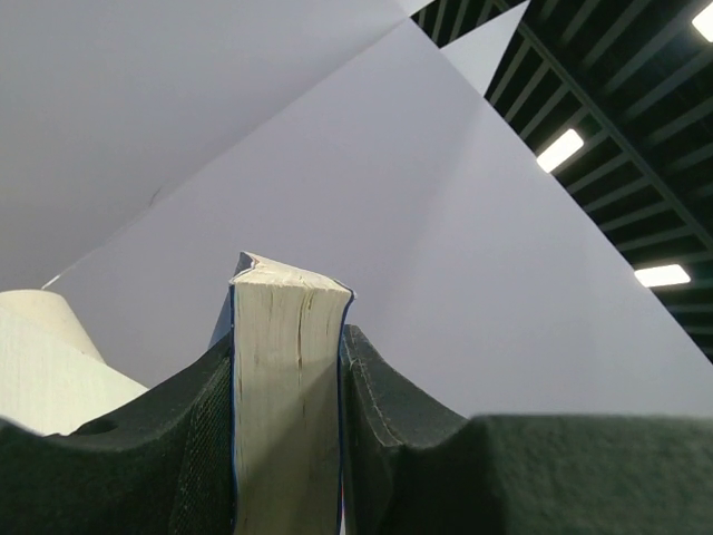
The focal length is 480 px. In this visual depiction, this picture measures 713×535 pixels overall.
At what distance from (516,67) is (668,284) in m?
1.50

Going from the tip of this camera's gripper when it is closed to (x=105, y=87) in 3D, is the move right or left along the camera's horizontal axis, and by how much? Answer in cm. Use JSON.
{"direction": "left", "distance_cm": 26.5}

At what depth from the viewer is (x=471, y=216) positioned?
0.79 metres

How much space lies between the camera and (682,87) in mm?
2095

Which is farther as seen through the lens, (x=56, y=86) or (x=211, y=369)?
(x=56, y=86)

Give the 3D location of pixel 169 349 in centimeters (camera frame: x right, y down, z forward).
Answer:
(-31.6, 13.8, 79.0)

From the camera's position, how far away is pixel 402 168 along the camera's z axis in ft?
2.65

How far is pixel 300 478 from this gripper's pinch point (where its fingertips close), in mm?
46

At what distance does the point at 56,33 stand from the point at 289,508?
19.47 inches

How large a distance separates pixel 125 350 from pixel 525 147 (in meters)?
0.75

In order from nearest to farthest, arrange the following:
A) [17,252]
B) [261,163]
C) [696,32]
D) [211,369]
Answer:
1. [211,369]
2. [17,252]
3. [261,163]
4. [696,32]

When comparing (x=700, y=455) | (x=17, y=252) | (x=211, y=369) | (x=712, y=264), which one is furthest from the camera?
(x=712, y=264)

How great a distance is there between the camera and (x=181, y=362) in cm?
78.7

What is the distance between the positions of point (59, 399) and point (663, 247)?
3035 millimetres

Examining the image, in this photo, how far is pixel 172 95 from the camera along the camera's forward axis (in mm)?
612

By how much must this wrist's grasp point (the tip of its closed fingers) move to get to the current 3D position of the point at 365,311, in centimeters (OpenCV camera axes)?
(3.3, 5.0, 63.1)

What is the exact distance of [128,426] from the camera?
69 mm

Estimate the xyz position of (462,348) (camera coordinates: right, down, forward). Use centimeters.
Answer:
(16.2, 12.5, 76.2)

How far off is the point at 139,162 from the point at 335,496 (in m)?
0.69

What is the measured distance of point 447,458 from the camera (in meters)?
0.04

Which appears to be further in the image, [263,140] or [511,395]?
[263,140]

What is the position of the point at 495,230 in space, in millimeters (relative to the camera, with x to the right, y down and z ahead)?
(217, -59, 785)

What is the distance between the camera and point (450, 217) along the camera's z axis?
2.599ft

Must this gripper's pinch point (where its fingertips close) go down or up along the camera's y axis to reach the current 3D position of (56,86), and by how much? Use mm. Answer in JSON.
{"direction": "up", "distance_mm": 210}

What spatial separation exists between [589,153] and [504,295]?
2.32m

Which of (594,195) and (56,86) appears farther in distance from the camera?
(594,195)

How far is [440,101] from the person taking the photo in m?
0.82
